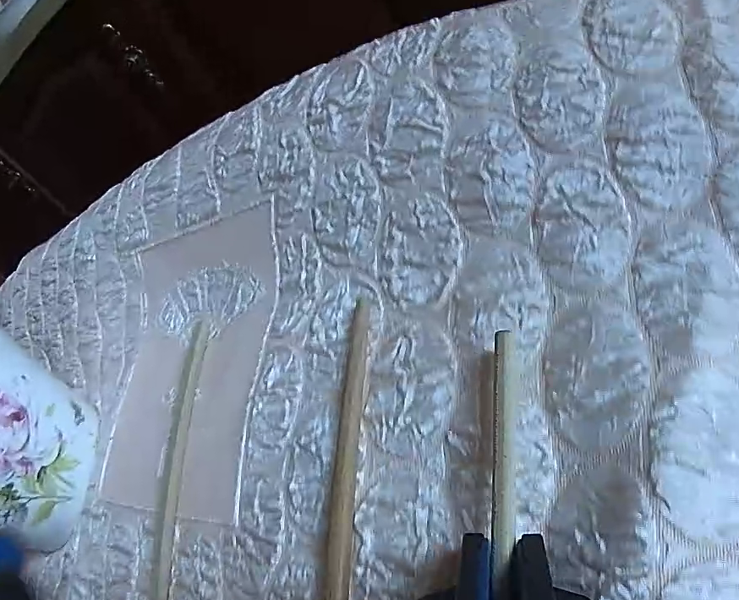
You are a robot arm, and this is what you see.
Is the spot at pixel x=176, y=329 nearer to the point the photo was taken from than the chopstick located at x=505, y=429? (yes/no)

No.

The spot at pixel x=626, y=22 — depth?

Approximately 14.6 centimetres.

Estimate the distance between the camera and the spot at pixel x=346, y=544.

Approximately 13.5 centimetres.

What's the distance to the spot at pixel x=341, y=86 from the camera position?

Approximately 20.1 centimetres.

